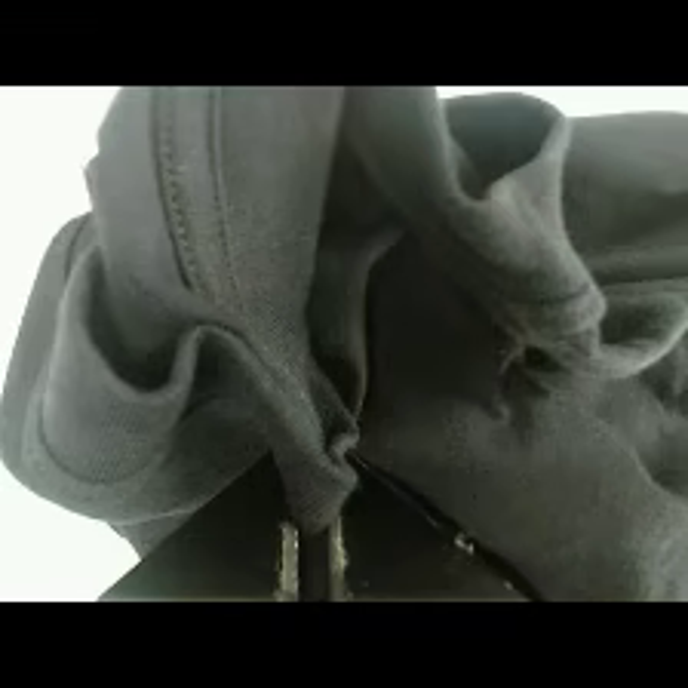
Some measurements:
The surface at (29,539) appears at a camera distance of 20.4cm.
In the comparison between the surface at (75,542) and the surface at (56,136), the closer to the camera is the surface at (56,136).
The range from the camera to the surface at (72,539) is 21.4cm.
The surface at (19,535) has a depth from the camera of 20.2cm.
